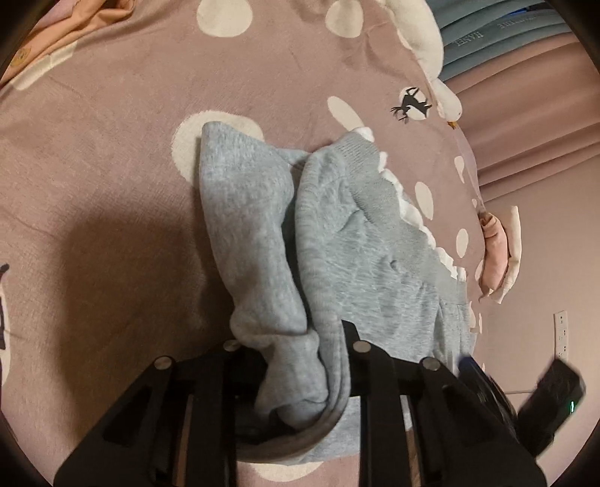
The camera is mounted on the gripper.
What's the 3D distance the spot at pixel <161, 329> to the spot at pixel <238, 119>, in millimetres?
140 mm
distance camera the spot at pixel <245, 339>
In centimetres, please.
That's 8.3 cm.
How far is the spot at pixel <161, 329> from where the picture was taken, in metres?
0.084 m.
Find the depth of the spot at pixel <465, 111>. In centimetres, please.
Somewhere near 79.9 cm.
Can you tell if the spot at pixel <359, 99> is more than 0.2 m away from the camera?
yes
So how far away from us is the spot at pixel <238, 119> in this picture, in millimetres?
Maybe 142 mm.
